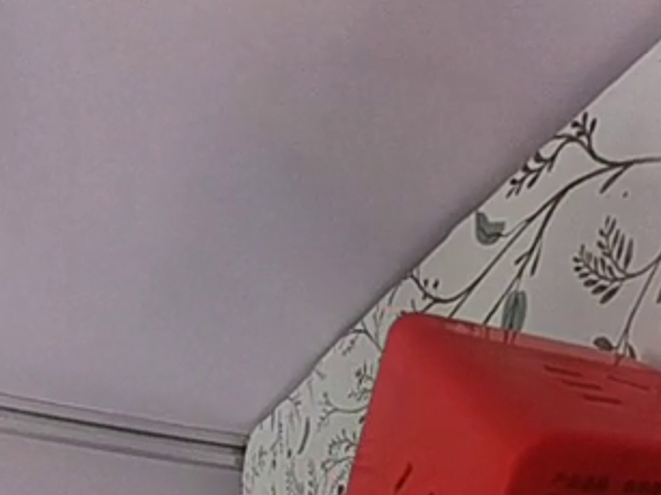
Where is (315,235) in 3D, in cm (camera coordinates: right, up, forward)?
(-0.6, 0.5, 30.4)

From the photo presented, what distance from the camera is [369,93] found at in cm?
21.9

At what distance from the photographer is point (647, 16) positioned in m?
0.17

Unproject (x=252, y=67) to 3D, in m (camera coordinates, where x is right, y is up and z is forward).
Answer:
(-0.024, 0.053, 0.215)

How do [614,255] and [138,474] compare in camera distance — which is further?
[138,474]

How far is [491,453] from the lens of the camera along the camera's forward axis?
0.09 meters

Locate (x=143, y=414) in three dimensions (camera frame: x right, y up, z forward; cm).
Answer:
(-16.5, -13.9, 61.3)

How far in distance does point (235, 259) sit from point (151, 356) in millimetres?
167

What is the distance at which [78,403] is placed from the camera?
0.60m

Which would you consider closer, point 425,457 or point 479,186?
point 425,457

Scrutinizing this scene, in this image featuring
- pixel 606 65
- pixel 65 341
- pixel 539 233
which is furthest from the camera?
pixel 65 341

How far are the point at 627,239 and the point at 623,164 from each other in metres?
0.02

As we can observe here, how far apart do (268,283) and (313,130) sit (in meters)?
0.12

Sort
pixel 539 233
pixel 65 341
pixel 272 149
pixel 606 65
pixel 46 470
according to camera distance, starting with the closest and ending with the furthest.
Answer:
pixel 606 65
pixel 539 233
pixel 272 149
pixel 65 341
pixel 46 470

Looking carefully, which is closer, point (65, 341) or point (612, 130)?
point (612, 130)

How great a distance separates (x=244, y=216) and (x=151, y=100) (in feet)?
0.24

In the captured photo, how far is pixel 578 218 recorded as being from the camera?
190 mm

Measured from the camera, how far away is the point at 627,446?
85 mm

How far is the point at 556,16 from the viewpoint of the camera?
18.0 cm

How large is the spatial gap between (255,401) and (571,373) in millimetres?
447

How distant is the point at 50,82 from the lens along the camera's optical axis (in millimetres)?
228

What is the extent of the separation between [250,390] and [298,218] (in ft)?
0.82

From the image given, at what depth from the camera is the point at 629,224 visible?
0.547 ft
